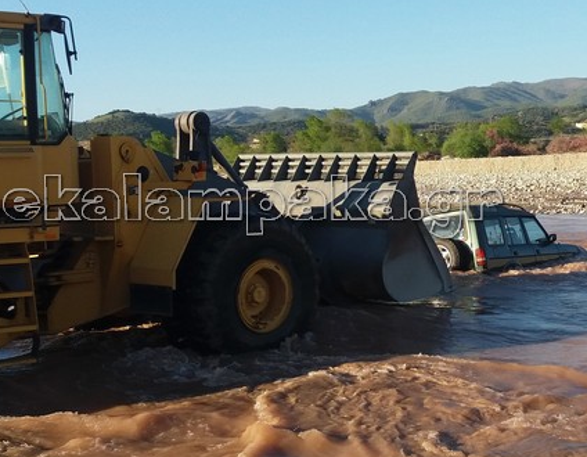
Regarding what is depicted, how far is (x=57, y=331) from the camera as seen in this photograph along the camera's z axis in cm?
803

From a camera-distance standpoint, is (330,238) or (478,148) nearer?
(330,238)

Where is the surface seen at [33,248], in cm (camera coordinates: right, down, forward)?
(-223, 17, 783)

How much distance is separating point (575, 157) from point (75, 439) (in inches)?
1617

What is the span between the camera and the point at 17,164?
291 inches

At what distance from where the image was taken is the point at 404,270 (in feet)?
35.7

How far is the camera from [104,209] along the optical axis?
8262 millimetres

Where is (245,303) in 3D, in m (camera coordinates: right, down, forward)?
(-0.45, 0.71, 8.71)

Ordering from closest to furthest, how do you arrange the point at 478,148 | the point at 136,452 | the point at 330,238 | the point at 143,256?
the point at 136,452 → the point at 143,256 → the point at 330,238 → the point at 478,148

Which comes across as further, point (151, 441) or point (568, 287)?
point (568, 287)

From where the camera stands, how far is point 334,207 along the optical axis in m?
11.1

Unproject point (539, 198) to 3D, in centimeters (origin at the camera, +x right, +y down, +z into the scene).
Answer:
(887, -108, 3361)

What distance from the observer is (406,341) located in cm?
975

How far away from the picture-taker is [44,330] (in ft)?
26.1

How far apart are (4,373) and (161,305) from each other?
1.51 m

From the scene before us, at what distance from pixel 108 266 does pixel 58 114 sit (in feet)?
4.81

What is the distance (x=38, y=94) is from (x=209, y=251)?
2.06 meters

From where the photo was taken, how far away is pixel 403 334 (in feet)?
33.0

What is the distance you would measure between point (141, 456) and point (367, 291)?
16.8ft

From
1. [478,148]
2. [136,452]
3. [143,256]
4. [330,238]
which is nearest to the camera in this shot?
[136,452]

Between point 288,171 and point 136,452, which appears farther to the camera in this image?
point 288,171

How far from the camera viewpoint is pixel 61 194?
7.75 meters

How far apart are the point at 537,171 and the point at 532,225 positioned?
104ft
